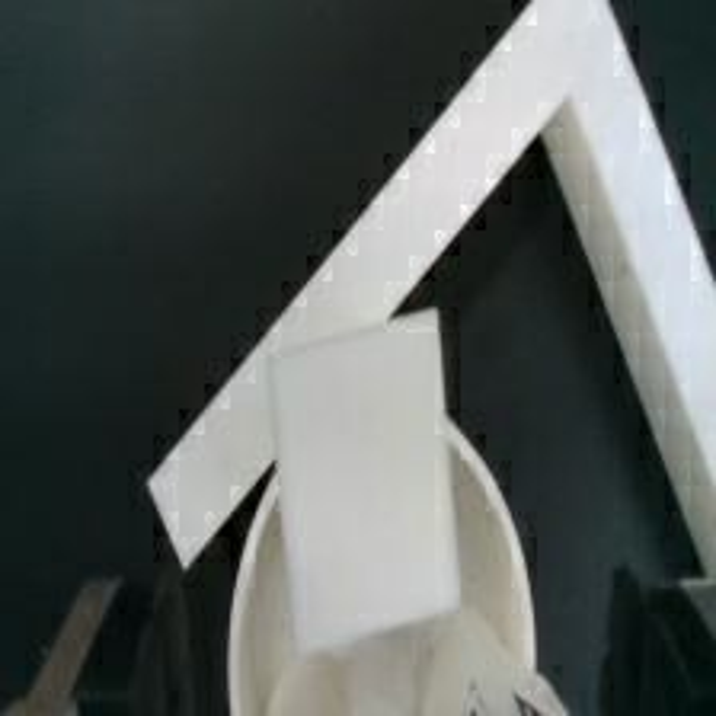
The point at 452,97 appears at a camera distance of 18.9cm.
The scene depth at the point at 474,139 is 15.9cm.
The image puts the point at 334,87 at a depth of 18.8cm.
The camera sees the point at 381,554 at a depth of 10.4cm.
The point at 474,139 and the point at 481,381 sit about 5.7cm from each other.
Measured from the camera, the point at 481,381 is 19.3cm away.
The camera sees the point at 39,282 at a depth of 19.0cm.
